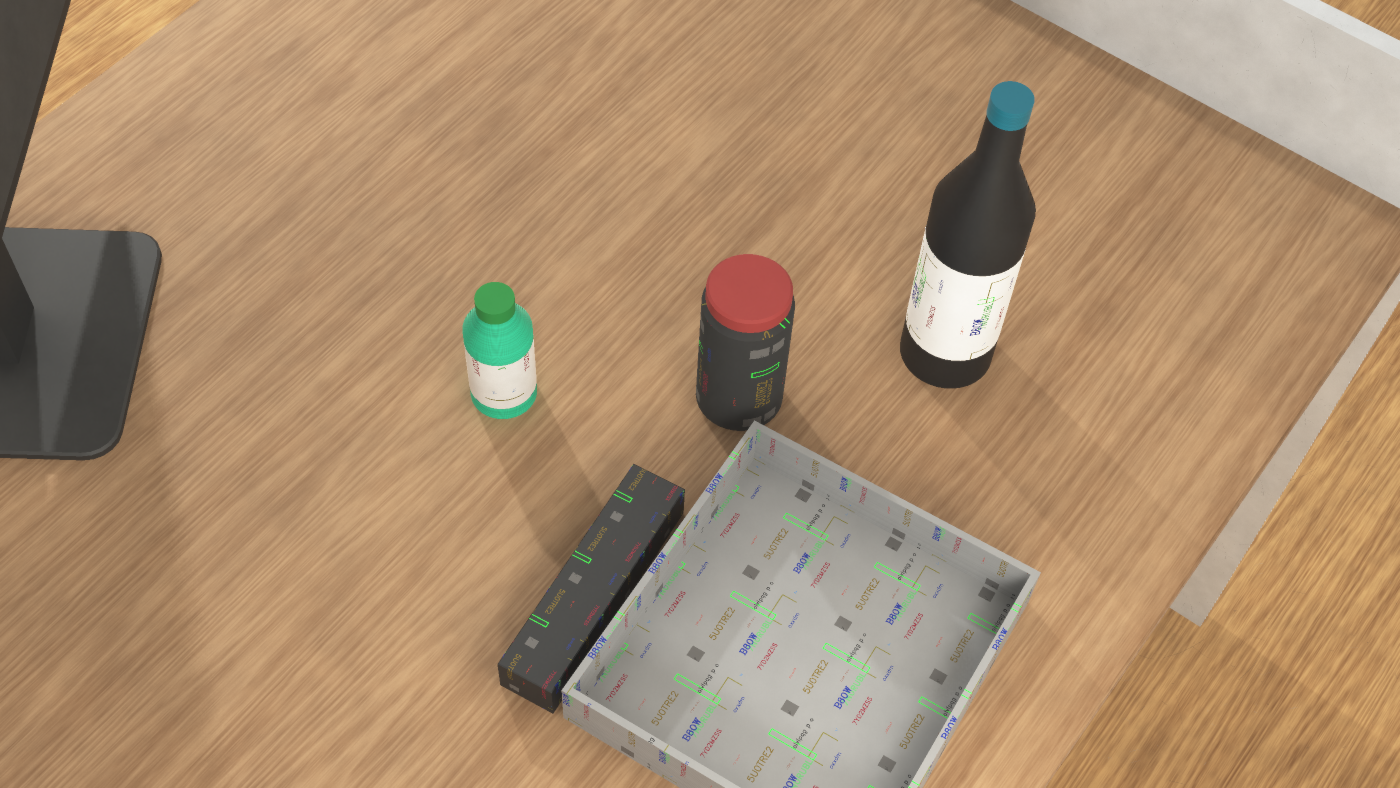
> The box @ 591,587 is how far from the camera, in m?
The box @ 591,587 has a depth from the camera of 1.29 m.
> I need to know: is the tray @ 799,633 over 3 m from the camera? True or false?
False.
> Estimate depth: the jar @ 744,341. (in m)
The jar @ 744,341 sits 1.31 m from the camera.
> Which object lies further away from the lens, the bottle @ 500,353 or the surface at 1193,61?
Of the bottle @ 500,353 and the surface at 1193,61, the more remote from the camera is the surface at 1193,61.
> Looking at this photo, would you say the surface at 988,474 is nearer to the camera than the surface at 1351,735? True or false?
True.
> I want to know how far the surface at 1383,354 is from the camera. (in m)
The distance between the lens and the surface at 1383,354 is 2.45 m.
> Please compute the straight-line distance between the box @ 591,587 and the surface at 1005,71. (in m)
The Euclidean distance from the box @ 591,587 to the surface at 1005,71 measures 0.66 m.
